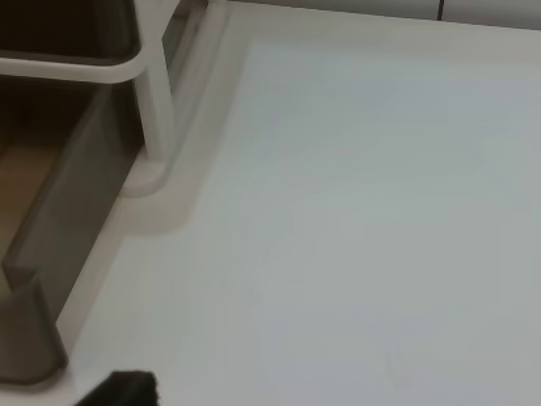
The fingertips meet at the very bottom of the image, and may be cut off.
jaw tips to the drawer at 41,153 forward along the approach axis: 0.379 m
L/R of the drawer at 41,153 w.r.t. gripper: left
